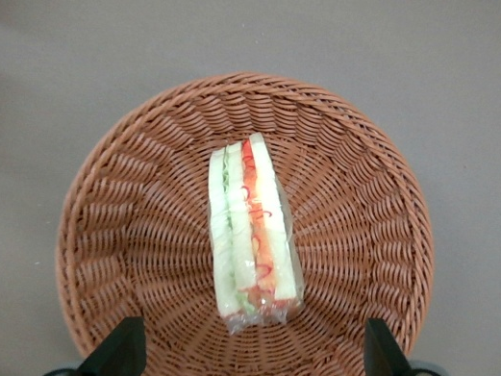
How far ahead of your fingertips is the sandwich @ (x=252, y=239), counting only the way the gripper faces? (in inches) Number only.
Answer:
3.0
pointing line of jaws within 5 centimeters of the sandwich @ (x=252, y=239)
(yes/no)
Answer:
yes
